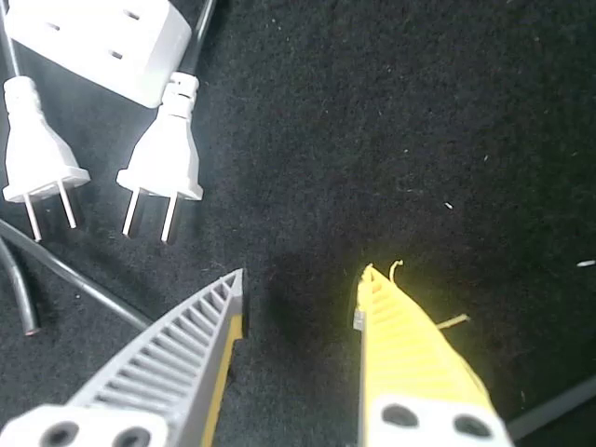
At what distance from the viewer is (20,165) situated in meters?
0.133

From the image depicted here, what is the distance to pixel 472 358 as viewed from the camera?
12.1 cm

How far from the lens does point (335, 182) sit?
0.424ft

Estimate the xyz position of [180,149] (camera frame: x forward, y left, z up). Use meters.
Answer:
(0.128, 0.032, 0.020)

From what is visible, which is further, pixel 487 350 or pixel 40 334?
pixel 40 334

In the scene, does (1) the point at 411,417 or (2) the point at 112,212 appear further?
(2) the point at 112,212

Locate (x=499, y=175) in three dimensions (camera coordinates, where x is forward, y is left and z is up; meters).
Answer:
(0.121, -0.061, 0.012)

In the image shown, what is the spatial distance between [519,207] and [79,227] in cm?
13.7

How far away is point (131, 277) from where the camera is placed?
14.0cm

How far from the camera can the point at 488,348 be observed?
12.1 centimetres

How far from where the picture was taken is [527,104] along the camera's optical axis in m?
0.121

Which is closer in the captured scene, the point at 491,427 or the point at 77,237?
the point at 491,427

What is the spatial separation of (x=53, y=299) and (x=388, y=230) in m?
0.114

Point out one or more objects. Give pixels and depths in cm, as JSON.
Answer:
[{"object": "white outlet block", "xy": [94, 38], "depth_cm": 12.1}]

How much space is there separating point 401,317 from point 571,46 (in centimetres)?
9.1

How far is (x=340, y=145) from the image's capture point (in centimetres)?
12.9

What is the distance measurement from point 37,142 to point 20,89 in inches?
0.76

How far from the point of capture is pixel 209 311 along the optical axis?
0.317 ft
